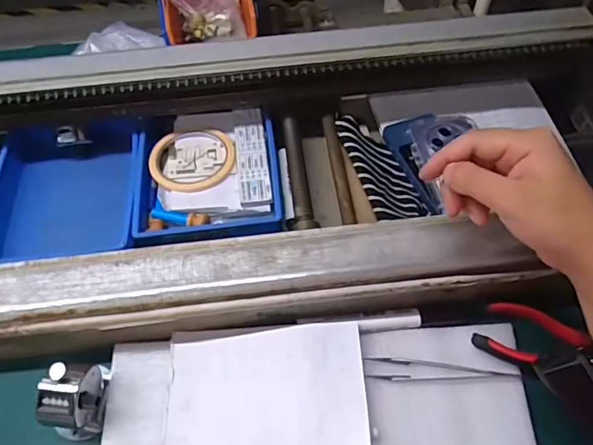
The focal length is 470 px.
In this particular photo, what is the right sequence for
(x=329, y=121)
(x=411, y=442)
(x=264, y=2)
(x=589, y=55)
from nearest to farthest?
(x=411, y=442), (x=329, y=121), (x=264, y=2), (x=589, y=55)

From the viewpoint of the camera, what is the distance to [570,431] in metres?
0.334

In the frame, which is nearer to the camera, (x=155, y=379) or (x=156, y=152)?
(x=155, y=379)

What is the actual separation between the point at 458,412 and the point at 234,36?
53.4 cm

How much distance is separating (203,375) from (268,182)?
220 millimetres

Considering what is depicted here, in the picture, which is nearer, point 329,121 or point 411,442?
point 411,442

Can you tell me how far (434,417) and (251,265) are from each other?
17.4cm

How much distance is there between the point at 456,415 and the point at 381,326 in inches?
3.23

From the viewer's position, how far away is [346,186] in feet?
1.648

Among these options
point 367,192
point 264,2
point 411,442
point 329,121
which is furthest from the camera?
point 264,2

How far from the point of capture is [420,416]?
34.5 centimetres

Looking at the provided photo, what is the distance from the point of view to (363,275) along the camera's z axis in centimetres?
34.9

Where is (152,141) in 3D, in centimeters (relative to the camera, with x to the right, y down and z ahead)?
(-17.2, -9.7, 56.5)

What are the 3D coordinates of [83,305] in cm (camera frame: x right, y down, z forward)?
(-15.5, 6.0, 34.3)

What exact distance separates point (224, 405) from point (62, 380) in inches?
4.46

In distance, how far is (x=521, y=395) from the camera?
0.352 metres

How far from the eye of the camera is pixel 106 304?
342 millimetres

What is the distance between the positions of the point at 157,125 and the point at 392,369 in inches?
15.30

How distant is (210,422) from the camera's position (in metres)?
0.341

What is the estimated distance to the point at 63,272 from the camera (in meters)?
0.357

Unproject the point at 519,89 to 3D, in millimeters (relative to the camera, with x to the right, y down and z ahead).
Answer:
(303, -180, 641)

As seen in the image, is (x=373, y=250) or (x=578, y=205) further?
(x=373, y=250)

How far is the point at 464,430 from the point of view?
0.338m
